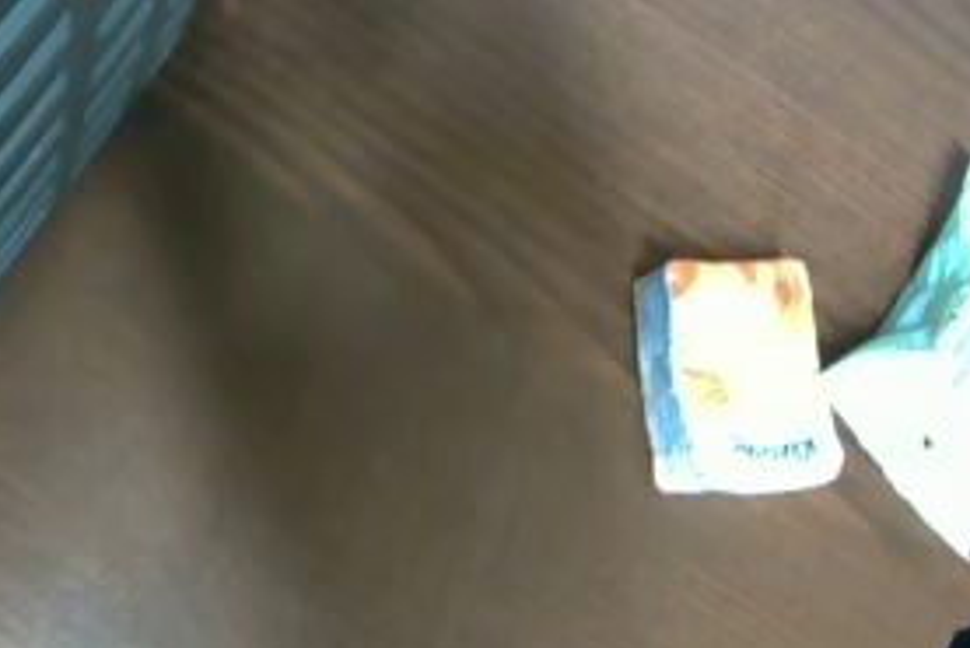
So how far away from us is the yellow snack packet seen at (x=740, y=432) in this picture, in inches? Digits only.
14.2
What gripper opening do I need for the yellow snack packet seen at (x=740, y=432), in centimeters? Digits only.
5.6
